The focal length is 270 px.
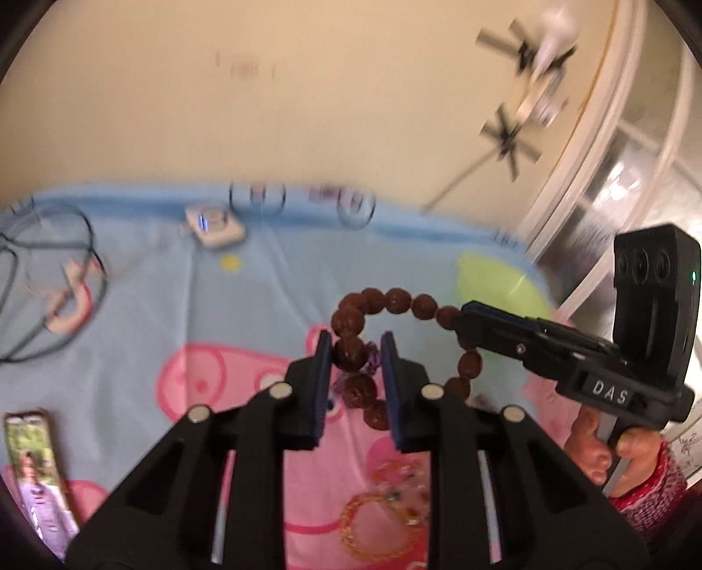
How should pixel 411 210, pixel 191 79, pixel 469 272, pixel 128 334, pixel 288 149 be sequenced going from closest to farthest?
pixel 128 334 < pixel 191 79 < pixel 288 149 < pixel 469 272 < pixel 411 210

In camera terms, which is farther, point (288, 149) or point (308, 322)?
point (288, 149)

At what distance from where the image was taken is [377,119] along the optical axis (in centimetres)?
36.1

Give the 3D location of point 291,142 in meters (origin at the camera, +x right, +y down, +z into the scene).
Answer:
(-0.090, -0.195, 0.346)

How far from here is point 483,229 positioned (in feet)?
1.944

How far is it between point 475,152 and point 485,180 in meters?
0.085

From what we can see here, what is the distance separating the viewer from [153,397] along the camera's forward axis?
0.507 ft

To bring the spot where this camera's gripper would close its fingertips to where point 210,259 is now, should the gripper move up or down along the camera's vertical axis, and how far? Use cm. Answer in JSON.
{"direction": "up", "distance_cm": 5.7}

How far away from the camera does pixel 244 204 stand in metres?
0.344

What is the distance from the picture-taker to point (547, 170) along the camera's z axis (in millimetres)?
552

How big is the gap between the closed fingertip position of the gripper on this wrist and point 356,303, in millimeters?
23

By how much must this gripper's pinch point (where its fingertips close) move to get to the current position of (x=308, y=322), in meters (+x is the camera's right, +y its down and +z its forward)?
(-0.047, 0.011, 0.140)

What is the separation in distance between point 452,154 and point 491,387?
400 mm

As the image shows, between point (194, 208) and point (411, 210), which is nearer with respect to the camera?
point (194, 208)

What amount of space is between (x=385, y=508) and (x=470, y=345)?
0.150 m

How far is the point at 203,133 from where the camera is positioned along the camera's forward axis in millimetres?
286

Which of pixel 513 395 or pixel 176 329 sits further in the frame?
pixel 513 395

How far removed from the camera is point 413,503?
0.160m

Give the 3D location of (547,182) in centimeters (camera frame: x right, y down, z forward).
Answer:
(54.1, -26.8, 57.9)

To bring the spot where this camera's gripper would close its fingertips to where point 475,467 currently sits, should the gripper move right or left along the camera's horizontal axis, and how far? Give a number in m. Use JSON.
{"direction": "right", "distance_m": 0.028}

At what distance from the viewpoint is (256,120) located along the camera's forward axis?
305mm

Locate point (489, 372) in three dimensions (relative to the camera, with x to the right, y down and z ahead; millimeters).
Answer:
(172, 120, 298)

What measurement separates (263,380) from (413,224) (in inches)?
14.91

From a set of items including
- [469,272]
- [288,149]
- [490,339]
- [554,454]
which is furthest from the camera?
[469,272]

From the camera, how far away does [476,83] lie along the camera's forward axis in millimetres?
345

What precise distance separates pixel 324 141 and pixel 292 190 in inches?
3.44

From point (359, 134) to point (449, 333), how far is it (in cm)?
31.5
